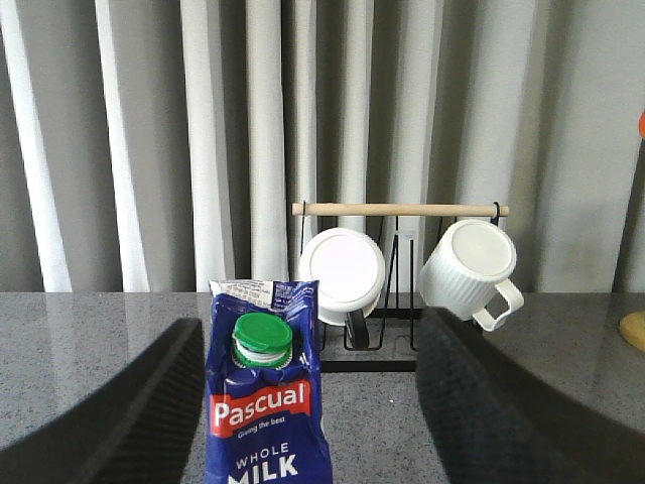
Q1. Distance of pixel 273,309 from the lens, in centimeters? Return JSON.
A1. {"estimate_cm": 28.0}

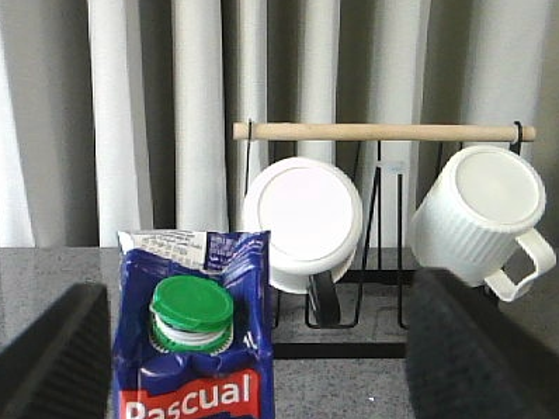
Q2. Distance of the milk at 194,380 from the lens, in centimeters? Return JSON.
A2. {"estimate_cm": 24.9}

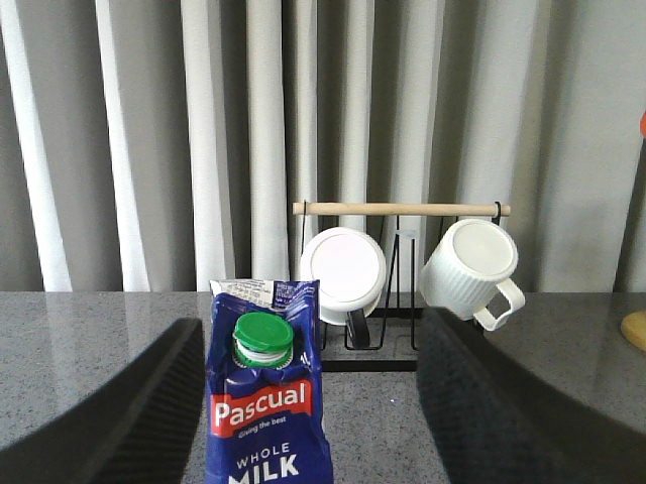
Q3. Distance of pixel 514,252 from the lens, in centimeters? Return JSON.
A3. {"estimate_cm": 50.2}

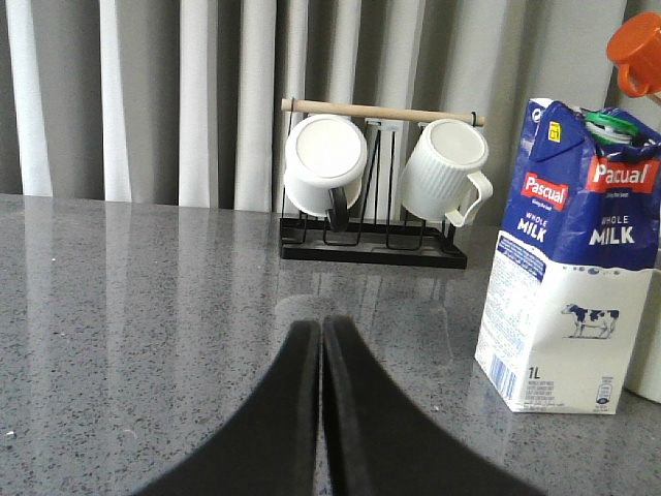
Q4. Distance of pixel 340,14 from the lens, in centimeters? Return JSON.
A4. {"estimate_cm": 69.2}

